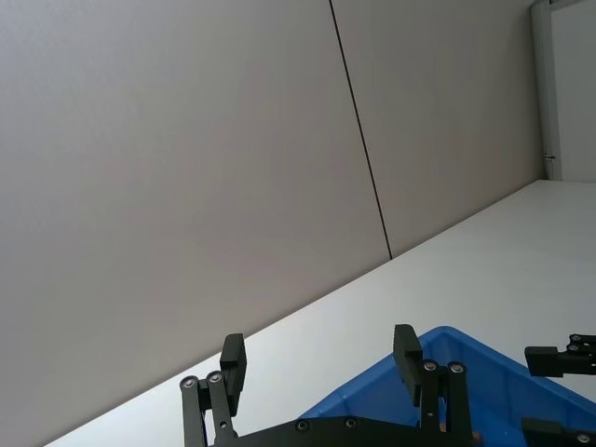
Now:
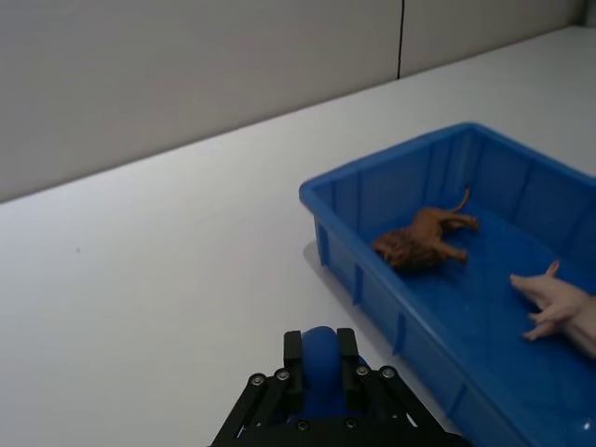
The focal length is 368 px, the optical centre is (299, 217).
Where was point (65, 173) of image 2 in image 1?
[95, 405]
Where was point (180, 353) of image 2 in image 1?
out of view
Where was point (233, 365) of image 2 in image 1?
out of view
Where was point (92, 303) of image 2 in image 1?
out of view
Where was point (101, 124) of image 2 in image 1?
[128, 354]
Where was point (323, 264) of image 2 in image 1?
out of view
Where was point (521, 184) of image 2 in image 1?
[505, 388]
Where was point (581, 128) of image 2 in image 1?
[568, 291]
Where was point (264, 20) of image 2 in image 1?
[262, 242]
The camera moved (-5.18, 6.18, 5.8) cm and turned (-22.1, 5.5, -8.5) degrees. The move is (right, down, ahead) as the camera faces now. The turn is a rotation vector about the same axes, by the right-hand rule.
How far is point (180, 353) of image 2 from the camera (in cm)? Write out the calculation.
Match in image 1: out of view, so can't triangulate
Depth by eye ≈ 24.9 cm
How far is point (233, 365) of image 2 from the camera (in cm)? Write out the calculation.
Match in image 1: out of view, so can't triangulate
Depth by eye ≈ 23.9 cm
